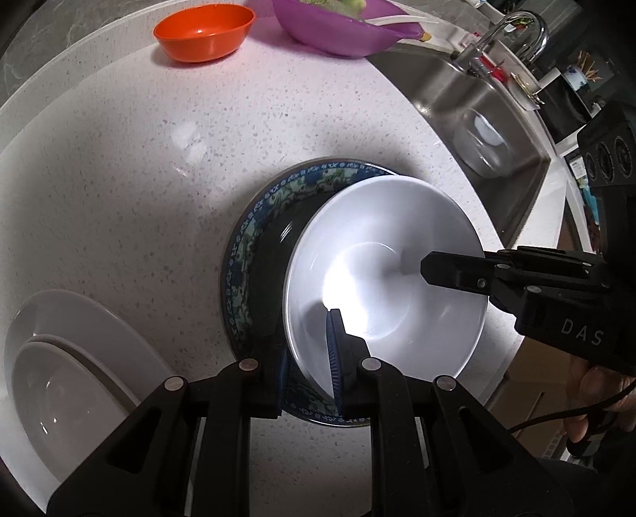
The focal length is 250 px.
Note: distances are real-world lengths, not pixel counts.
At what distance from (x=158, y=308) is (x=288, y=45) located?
11.54 inches

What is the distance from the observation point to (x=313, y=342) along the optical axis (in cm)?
11.4

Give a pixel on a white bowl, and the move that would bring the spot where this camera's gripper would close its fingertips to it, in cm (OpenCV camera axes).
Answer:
[381,254], offset (4.2, -3.6, 1.1)

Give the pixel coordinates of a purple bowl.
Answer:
(338, 27)

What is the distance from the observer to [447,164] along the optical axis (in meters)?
0.214

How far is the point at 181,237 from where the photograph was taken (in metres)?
0.134

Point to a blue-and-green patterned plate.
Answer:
(254, 239)

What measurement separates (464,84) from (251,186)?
0.773 meters

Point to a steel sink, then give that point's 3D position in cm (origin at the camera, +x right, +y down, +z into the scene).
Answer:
(513, 167), at (64.5, -28.2, 54.4)

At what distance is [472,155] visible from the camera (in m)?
0.554

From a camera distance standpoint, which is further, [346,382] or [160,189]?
[160,189]

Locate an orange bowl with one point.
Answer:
[204, 32]

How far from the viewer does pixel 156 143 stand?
142 millimetres

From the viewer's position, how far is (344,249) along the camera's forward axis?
135 millimetres

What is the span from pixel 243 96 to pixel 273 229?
0.130 metres

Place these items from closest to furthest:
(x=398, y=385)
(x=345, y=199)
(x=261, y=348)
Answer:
1. (x=398, y=385)
2. (x=261, y=348)
3. (x=345, y=199)

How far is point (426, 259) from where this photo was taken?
0.125 m

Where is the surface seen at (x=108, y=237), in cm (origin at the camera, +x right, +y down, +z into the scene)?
(-13.2, -1.2, 11.9)

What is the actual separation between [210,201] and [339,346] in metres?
0.116

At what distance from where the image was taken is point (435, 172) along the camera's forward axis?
0.671 feet

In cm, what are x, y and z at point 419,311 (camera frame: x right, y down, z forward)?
(6.7, 3.4, 13.8)

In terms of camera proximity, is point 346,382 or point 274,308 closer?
point 346,382
